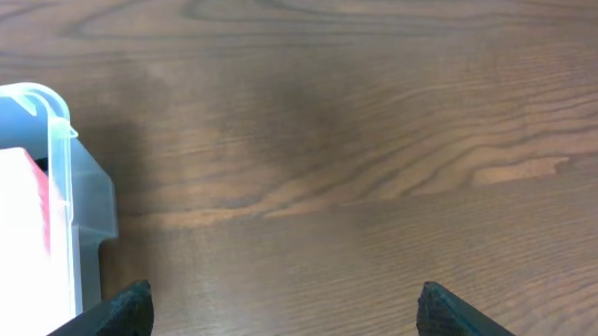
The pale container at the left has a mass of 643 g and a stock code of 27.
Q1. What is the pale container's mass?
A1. 643 g

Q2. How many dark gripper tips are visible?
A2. Two

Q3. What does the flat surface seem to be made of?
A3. It seems to be made of wood, or something with a wood-grain finish.

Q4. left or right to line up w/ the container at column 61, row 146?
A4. left

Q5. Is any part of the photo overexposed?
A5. Yes, at the lower left

